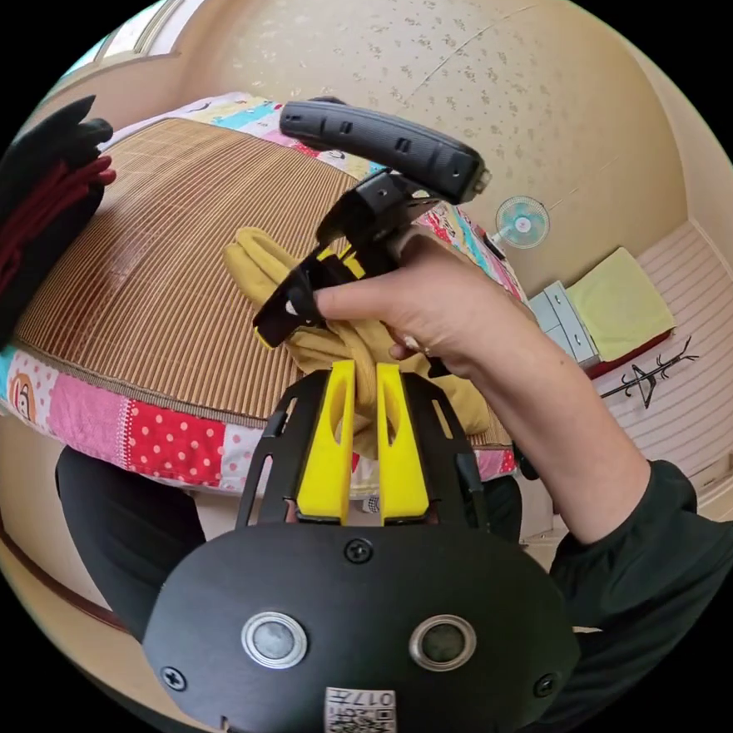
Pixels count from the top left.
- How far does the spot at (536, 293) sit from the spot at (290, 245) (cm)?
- About 269.5 centimeters apart.
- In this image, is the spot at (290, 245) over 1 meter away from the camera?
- no
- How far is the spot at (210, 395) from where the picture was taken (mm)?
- The spot at (210, 395) sits about 224 millimeters away.
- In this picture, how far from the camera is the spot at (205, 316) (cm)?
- Estimated at 25.6 centimeters.
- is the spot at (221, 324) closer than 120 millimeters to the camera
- no
